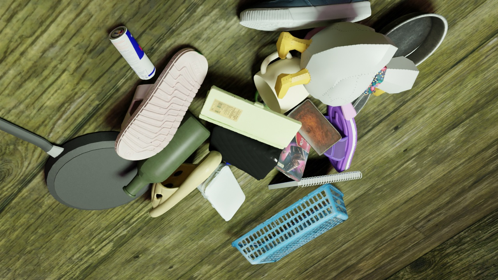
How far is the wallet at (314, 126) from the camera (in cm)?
84.0
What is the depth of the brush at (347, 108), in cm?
75.1
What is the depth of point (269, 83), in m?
0.67
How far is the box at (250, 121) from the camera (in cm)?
70.9
